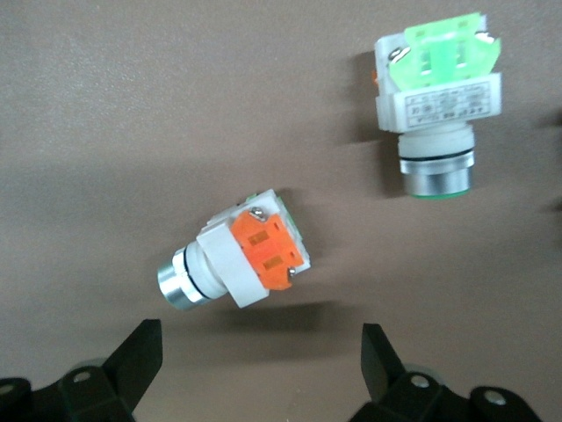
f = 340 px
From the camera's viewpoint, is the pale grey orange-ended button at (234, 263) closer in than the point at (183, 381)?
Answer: Yes.
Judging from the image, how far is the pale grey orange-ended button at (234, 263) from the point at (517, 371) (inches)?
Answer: 6.5 inches.
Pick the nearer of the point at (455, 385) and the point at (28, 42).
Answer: The point at (28, 42).
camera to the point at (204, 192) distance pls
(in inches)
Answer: 6.3 inches.
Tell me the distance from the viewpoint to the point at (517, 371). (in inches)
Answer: 7.2 inches.
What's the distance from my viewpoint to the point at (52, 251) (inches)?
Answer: 6.8 inches.
